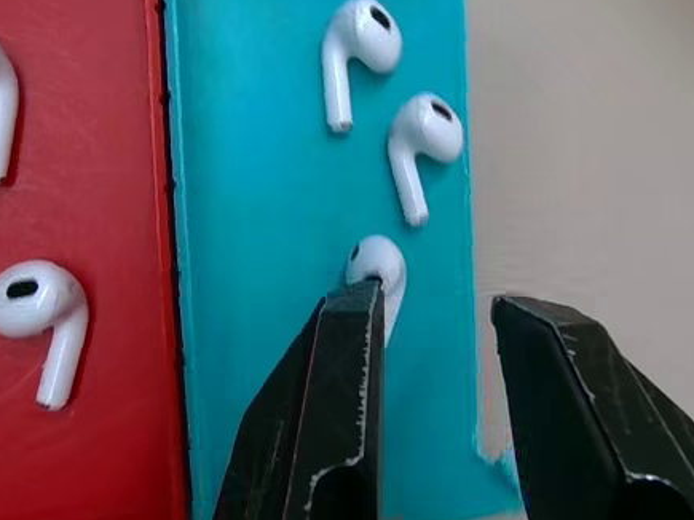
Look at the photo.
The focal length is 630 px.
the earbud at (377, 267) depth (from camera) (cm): 15.4
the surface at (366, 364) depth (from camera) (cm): 7.3
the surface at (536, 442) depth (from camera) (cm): 7.9
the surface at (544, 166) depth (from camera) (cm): 18.1
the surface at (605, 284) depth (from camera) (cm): 18.8
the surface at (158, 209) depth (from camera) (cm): 14.3
